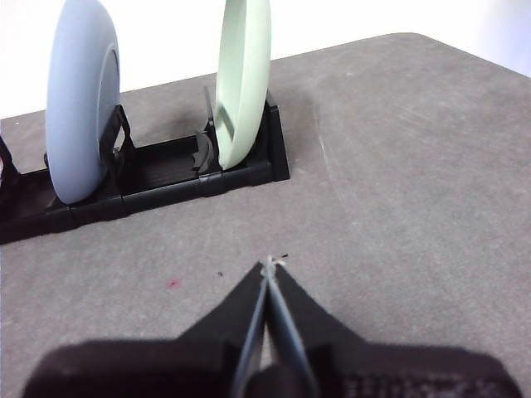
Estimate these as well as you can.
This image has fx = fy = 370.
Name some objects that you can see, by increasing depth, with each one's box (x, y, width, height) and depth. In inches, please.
1. light green plate: [214, 0, 57, 169]; 11.3 in
2. light blue plate: [46, 0, 73, 204]; 11.3 in

